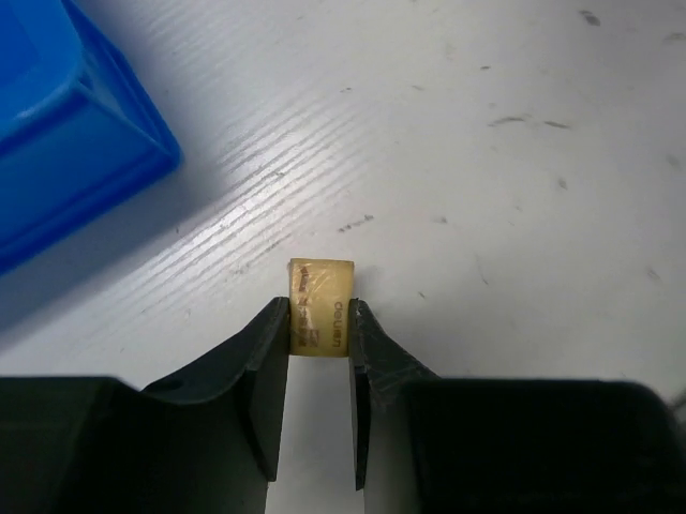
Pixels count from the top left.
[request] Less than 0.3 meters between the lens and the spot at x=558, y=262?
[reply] yes
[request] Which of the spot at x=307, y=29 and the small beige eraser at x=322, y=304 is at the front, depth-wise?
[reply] the small beige eraser at x=322, y=304
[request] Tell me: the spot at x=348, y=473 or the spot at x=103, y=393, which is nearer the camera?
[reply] the spot at x=103, y=393
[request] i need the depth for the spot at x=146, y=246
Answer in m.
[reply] 0.178 meters
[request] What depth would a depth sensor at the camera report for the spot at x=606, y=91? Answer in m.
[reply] 0.183 meters
